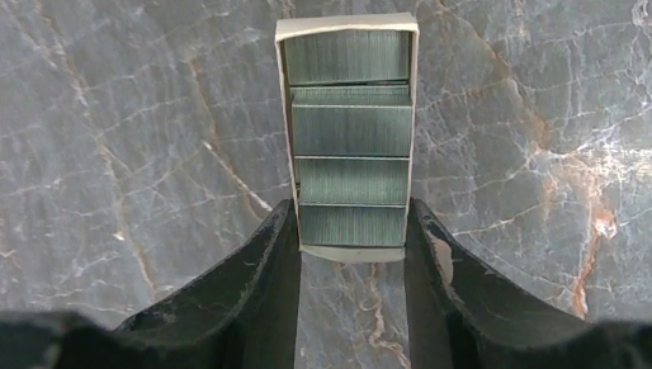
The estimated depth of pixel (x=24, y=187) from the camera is 22.2 cm.
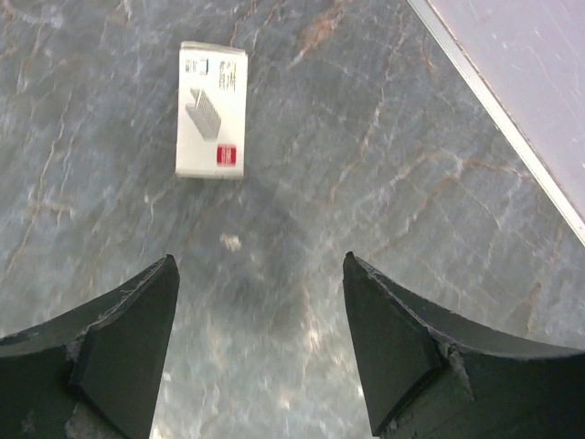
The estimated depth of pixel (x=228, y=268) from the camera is 19.1 cm.
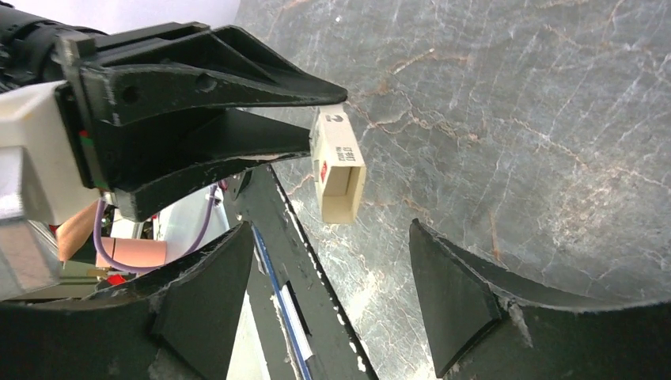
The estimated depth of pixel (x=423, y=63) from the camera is 20.7 cm.
